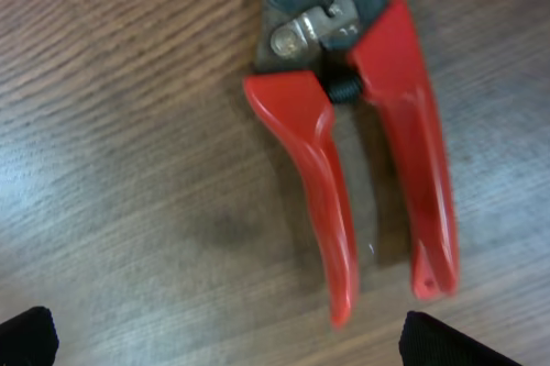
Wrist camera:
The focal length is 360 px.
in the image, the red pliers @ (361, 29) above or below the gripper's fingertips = above
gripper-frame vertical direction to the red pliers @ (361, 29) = up
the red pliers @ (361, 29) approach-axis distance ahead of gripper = 0.04 m
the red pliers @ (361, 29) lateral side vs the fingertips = right
